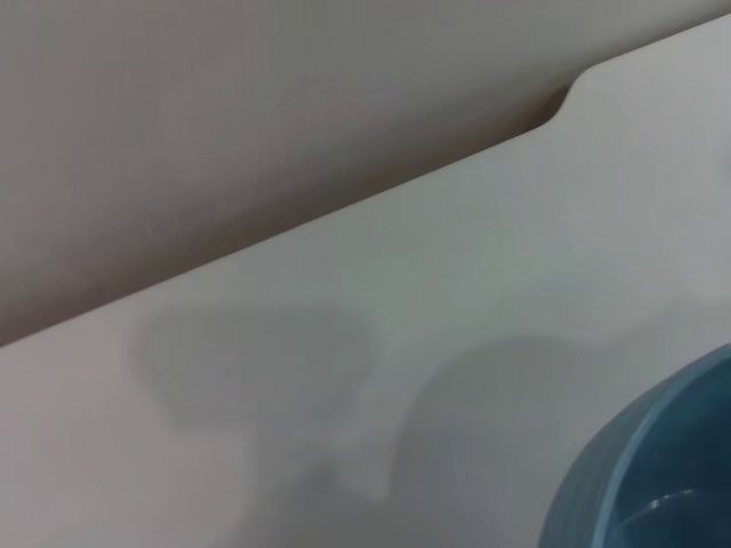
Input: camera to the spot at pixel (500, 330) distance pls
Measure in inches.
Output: 12.9 inches.
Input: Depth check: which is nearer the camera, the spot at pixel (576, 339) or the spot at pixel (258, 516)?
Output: The spot at pixel (258, 516).
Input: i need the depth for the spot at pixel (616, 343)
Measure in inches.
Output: 13.0 inches.
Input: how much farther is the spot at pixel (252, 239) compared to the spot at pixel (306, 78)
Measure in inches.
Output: 3.2 inches.
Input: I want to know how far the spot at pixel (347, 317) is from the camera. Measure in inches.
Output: 12.7 inches.
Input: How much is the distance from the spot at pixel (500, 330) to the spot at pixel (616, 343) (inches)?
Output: 2.2 inches.
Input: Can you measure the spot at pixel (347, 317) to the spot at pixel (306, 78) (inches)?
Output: 4.3 inches.
